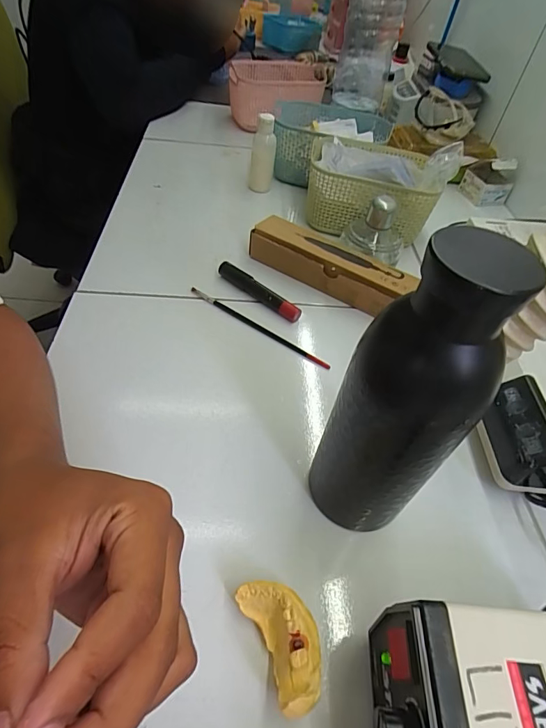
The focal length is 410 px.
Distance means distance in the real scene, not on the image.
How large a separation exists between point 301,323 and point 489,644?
0.314 m

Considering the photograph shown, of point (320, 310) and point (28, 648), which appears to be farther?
point (320, 310)

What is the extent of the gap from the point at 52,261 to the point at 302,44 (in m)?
0.843

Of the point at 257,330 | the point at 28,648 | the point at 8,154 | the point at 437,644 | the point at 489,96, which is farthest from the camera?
the point at 8,154

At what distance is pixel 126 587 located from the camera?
0.142m

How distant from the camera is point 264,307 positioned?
44.3cm

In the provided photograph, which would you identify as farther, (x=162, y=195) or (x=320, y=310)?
(x=162, y=195)

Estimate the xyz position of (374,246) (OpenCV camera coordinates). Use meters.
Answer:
(0.115, -0.134, 0.470)

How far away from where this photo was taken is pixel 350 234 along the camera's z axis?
48.0 centimetres

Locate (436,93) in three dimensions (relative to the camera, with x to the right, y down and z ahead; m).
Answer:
(0.261, -0.433, 0.660)

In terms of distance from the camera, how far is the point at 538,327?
0.234 m

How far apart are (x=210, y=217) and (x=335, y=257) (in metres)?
0.306

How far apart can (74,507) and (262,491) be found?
165mm

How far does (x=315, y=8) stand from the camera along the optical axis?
1367 mm

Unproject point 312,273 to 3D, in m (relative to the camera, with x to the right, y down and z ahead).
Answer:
(0.044, -0.101, 0.460)

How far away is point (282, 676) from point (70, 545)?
0.143 meters

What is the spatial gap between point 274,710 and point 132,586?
0.492 ft

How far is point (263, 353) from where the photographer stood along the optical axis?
0.408 metres

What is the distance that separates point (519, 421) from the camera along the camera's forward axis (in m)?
0.306

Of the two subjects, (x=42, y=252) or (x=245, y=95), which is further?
(x=42, y=252)

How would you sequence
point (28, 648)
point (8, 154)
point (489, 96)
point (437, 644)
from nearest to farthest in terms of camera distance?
point (28, 648) < point (437, 644) < point (489, 96) < point (8, 154)

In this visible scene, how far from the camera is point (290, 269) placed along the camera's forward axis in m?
0.475

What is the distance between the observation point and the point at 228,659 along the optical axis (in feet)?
0.789
